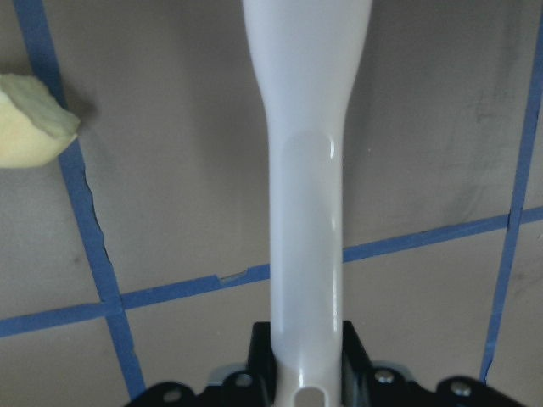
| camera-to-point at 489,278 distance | 26.6 cm. |
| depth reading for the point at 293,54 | 10.6 cm. |
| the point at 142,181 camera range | 18.2 cm. |
